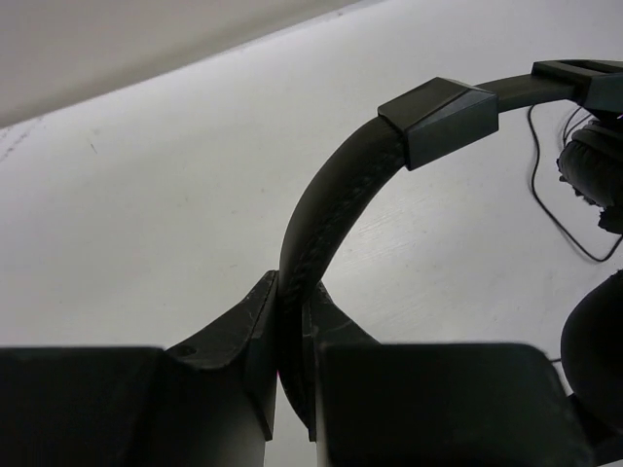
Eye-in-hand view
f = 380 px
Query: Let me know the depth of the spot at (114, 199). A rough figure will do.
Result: 18 inches
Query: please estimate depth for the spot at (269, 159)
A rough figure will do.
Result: 19 inches
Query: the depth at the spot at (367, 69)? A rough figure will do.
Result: 20 inches
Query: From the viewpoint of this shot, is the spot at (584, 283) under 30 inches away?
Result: Yes
